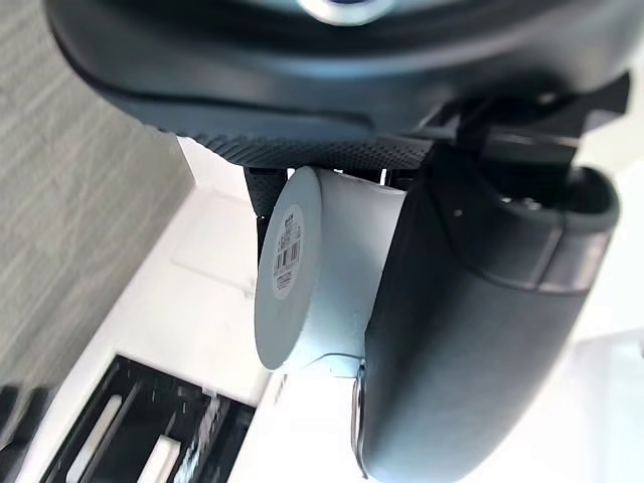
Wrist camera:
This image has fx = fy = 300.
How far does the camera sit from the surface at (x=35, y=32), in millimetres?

670 millimetres

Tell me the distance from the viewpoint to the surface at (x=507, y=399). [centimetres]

5 centimetres

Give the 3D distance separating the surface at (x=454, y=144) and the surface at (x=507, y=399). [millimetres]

47 millimetres

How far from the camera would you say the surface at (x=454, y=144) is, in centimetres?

5 centimetres

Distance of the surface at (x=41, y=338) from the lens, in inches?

40 inches

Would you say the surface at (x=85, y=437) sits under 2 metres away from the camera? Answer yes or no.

yes

